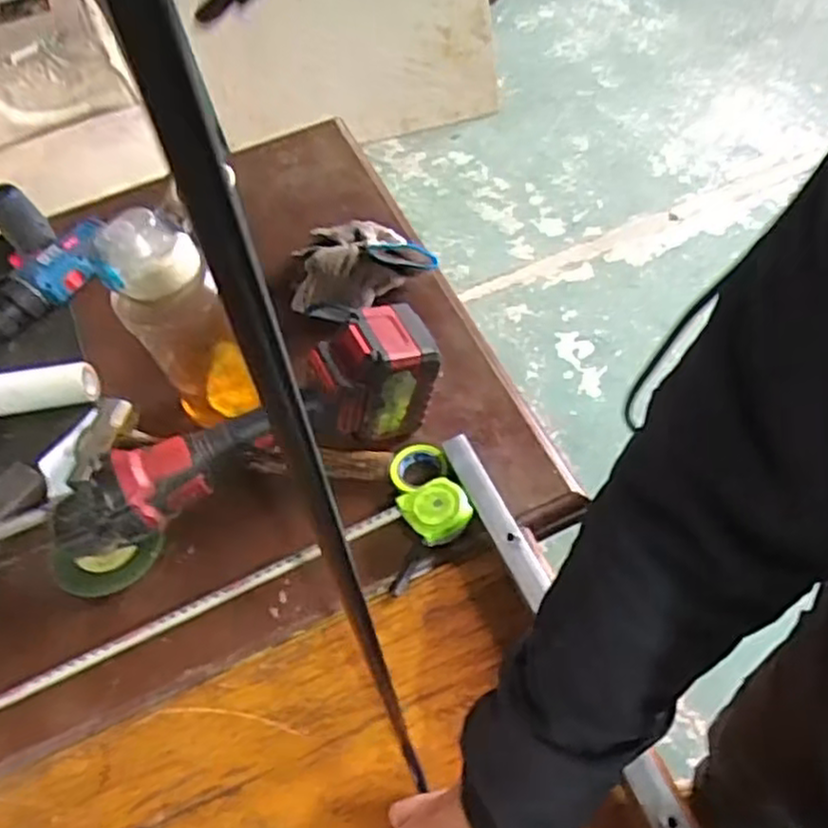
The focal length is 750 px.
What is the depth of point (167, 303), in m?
0.647
